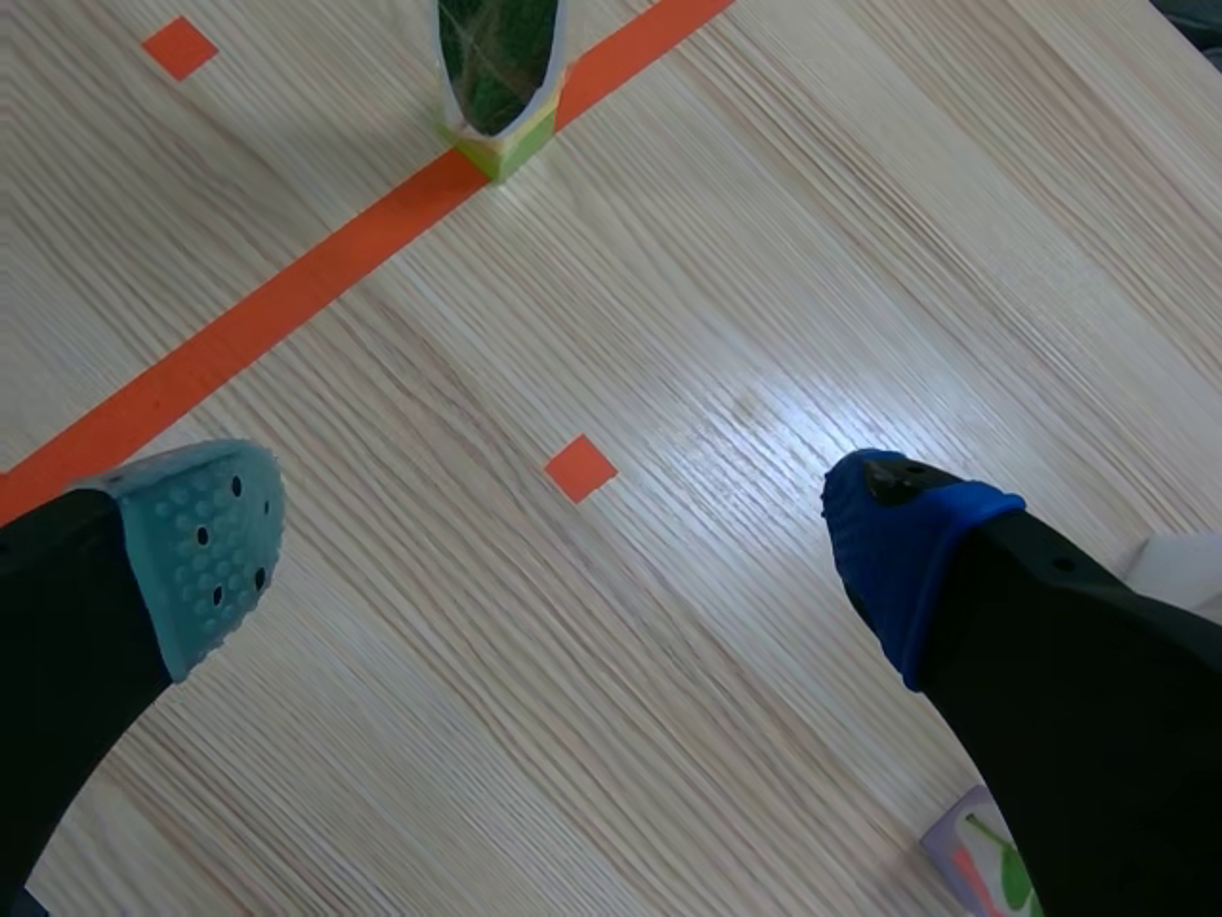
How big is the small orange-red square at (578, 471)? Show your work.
Actual span: about 1.9 cm
Opposite edges: (560, 488), (598, 453)
Span in pixels = sqrt((598 - 560)^2 + (488 - 453)^2) = 52 px
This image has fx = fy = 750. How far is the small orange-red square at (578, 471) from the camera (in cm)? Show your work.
Distance = focal length * actual span / span in pixels = 750 * 1.9 / 52 = 27.4 cm
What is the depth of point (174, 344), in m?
0.255
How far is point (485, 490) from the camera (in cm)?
26.7
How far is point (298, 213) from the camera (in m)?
0.273
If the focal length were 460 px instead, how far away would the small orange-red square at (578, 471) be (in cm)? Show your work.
Distance = focal length * actual span / span in pixels = 460 * 1.9 / 52 = 16.8 cm
